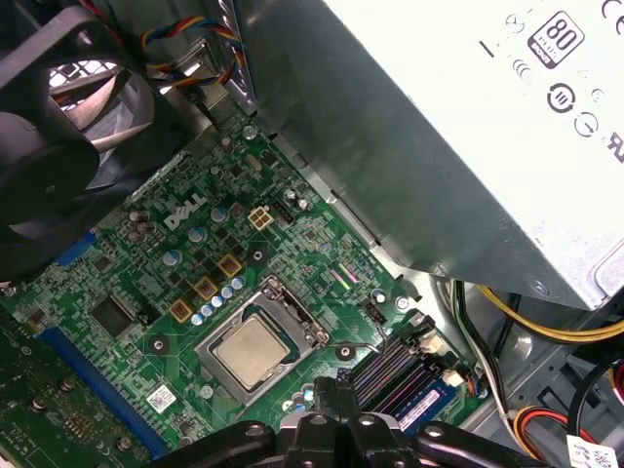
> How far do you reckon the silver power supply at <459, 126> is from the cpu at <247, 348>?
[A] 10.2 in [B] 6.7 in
[B]
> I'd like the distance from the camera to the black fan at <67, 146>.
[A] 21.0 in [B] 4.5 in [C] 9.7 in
[B]
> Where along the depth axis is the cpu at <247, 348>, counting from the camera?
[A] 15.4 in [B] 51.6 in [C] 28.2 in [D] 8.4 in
[D]
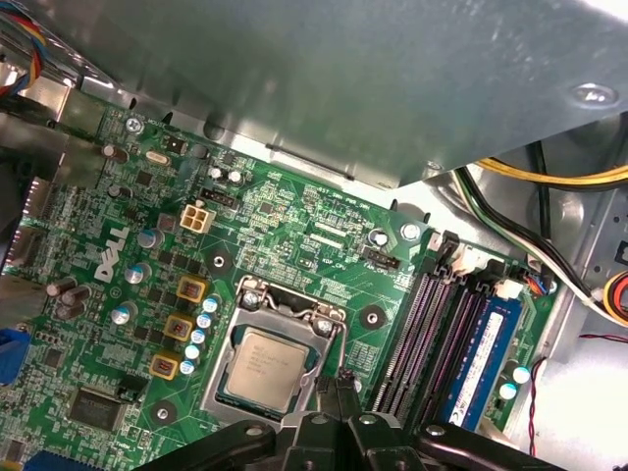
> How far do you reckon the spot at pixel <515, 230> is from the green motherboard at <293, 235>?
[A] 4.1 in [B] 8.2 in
[A]
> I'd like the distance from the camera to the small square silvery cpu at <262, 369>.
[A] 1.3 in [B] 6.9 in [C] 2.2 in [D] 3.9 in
[B]
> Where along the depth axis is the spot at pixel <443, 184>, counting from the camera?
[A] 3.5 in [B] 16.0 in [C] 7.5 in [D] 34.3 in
[C]
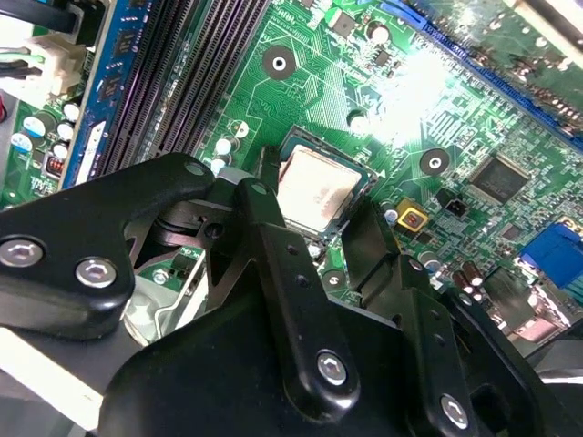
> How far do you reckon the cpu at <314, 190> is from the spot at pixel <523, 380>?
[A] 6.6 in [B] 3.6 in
[B]
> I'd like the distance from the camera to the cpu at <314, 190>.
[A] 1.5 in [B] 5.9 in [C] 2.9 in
[B]
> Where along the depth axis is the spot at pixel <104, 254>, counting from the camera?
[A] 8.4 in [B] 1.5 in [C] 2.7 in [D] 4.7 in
[C]
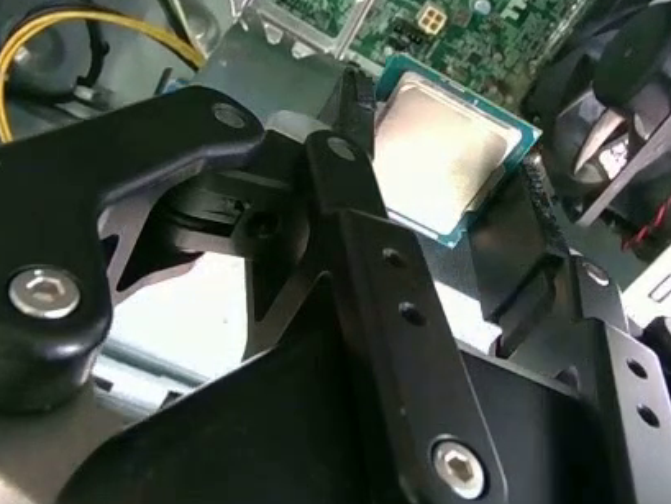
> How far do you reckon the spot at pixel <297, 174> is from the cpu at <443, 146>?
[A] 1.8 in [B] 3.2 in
[A]
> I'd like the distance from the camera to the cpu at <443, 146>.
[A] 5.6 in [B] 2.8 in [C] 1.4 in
[A]
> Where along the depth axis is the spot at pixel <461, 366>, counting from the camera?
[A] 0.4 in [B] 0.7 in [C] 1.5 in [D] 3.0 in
[D]
